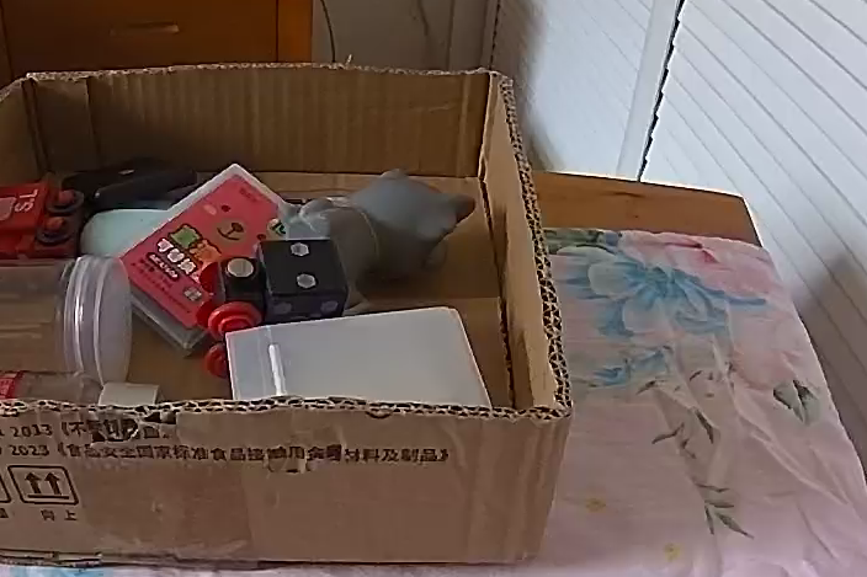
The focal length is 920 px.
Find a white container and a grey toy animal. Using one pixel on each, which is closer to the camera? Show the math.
White container: at (383, 357), depth ≈ 30.8 cm
Grey toy animal: at (389, 229), depth ≈ 37.2 cm
Compare the depths: 30.8 < 37.2
Closer: white container
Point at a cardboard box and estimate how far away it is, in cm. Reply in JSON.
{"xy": [198, 474], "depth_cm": 27.1}
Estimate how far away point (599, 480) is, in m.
0.347
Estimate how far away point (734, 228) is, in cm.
48.9
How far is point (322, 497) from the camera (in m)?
0.280
